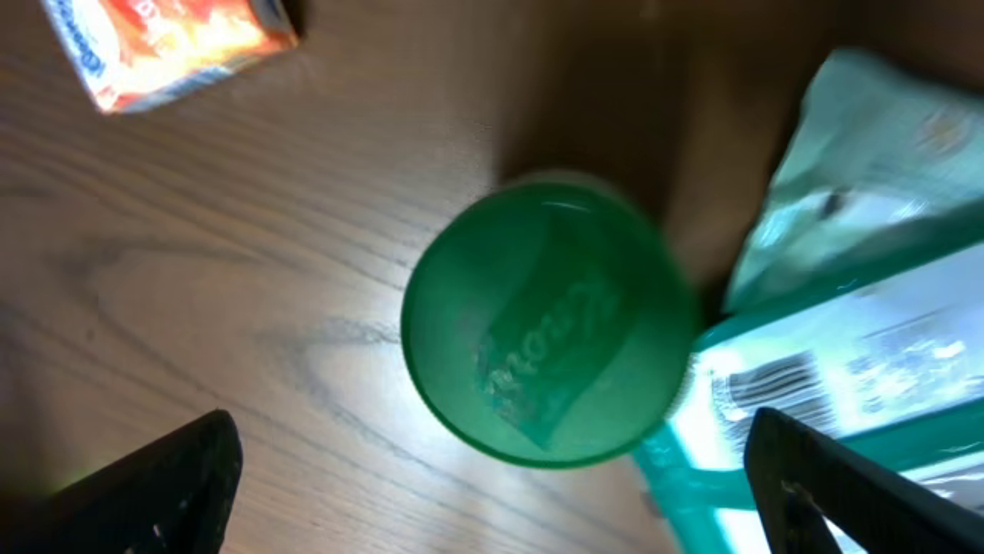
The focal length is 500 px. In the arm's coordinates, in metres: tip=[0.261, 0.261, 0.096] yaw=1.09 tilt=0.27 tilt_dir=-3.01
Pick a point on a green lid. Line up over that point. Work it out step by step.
Green lid: pixel (551, 330)
Going straight down, the gripper lands at: (501, 407)
Gap right in the picture ≈ 0.011 m
Gap up in the picture ≈ 0.019 m
Picture right, in the arm's axes = (cos(yaw), sin(yaw)) = (cos(1.09), sin(1.09)) = (0.462, 0.887)
Picture up, in the arm's axes = (-sin(yaw), cos(yaw)) = (-0.887, 0.462)
Move = gap right × picture right + gap up × picture up = 0.011 × (0.462, 0.887) + 0.019 × (-0.887, 0.462) = (-0.012, 0.019) m
New position = tip + move = (0.261, 0.261) + (-0.012, 0.019) = (0.249, 0.280) m
Length of the move = √((-0.012)² + 0.019²) = 0.022 m
Already lined up (within 0.02 m)? 0.022 ≥ 0.02, so no
